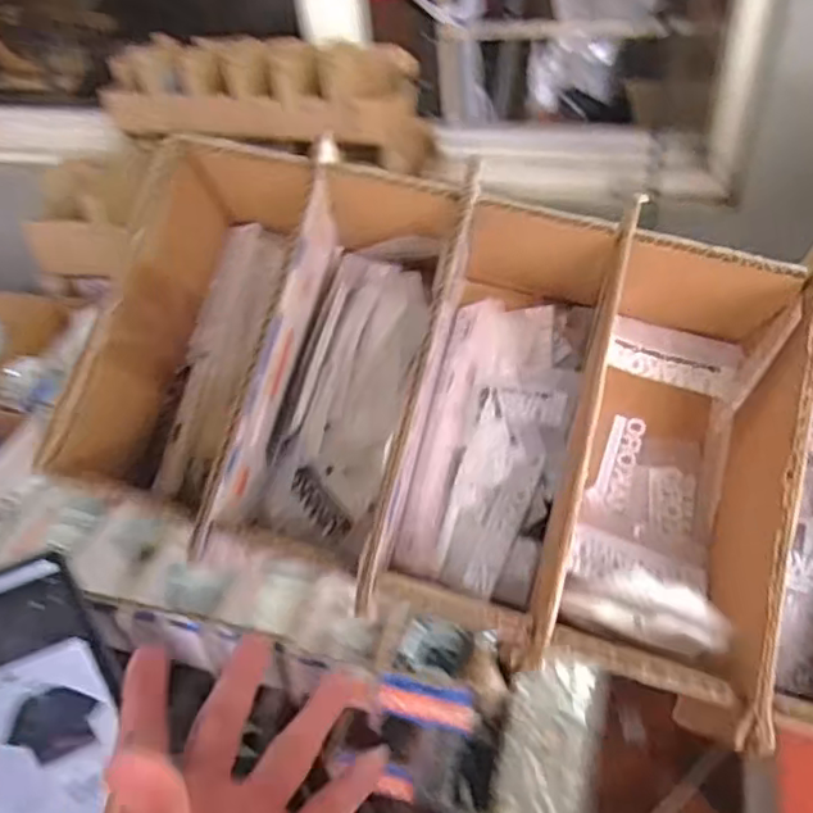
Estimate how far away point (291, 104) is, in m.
0.786
